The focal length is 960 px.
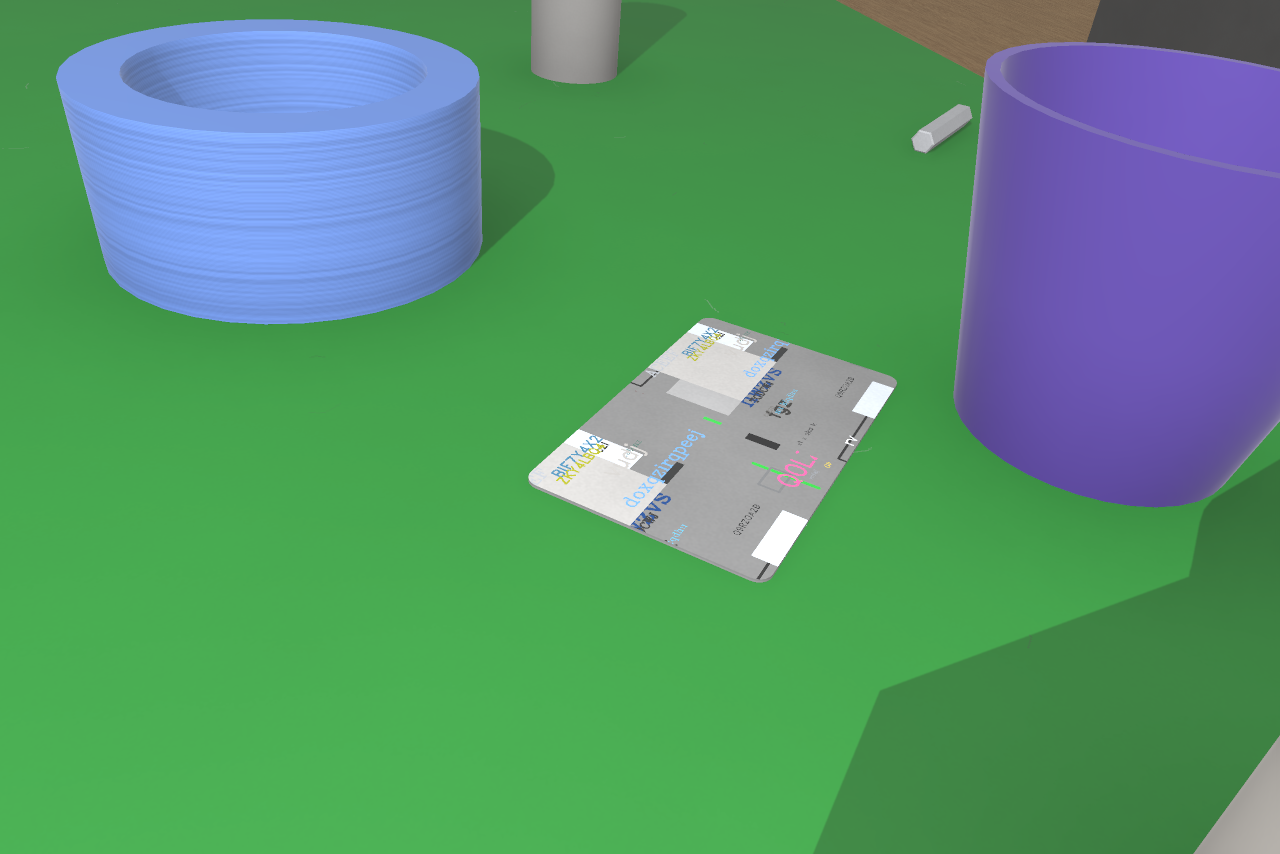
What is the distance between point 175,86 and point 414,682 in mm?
203

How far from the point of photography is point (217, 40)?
10.82 inches

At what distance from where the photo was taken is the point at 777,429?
0.217 meters

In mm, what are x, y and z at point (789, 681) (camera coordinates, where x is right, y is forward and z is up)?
(25, 159, -42)

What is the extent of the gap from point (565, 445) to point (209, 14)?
394 millimetres

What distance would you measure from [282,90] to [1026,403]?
23.1cm

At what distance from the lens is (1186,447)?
0.192 metres

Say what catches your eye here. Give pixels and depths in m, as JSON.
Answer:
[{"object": "card", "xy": [720, 446], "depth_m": 0.210}, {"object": "cup", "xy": [1123, 269], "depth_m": 0.172}]

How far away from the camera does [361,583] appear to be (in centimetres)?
16.9

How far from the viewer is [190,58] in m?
0.271

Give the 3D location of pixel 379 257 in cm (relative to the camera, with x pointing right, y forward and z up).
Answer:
(-6.5, 24.0, 4.2)

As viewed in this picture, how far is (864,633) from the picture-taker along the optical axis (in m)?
0.169

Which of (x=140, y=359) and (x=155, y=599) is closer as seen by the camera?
(x=155, y=599)

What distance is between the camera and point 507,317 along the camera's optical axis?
251 millimetres

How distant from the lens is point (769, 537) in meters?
0.186

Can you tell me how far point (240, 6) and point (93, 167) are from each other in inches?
12.44

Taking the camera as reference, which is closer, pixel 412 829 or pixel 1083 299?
pixel 412 829

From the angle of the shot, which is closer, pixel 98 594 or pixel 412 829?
pixel 412 829
